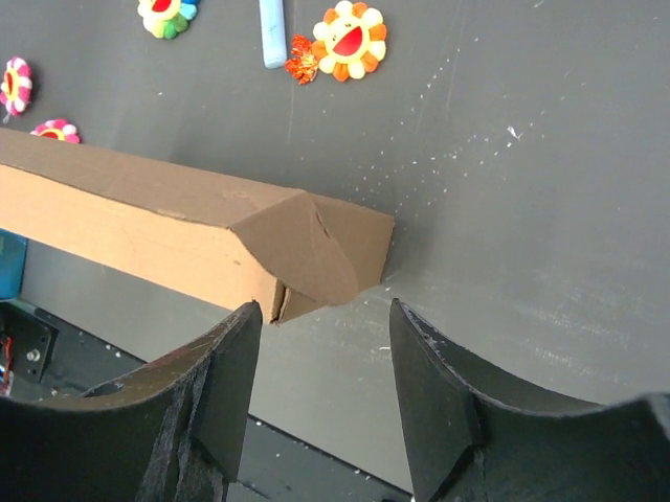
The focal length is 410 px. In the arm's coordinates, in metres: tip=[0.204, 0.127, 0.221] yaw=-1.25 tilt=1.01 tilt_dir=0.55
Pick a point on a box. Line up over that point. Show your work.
Box: pixel (296, 256)
Going straight down, the gripper lands at: (411, 301)
Offset right in the picture ~ -0.015 m
Offset up in the picture ~ 0.021 m
Picture right, in the arm's axes = (cos(yaw), sin(yaw)) = (cos(-1.25), sin(-1.25)) = (0.315, -0.949)
Picture up, in the arm's axes = (-sin(yaw), cos(yaw)) = (0.949, 0.315)
Move = offset right * picture right + offset up * picture up = -0.015 * (0.315, -0.949) + 0.021 * (0.949, 0.315) = (0.015, 0.021) m
Goal = tip + move = (0.204, 0.127) + (0.015, 0.021) = (0.219, 0.148) m
Distance to move = sqrt(0.015**2 + 0.021**2) = 0.026 m
Already lined up (within 0.02 m)? 0.026 >= 0.02, so no
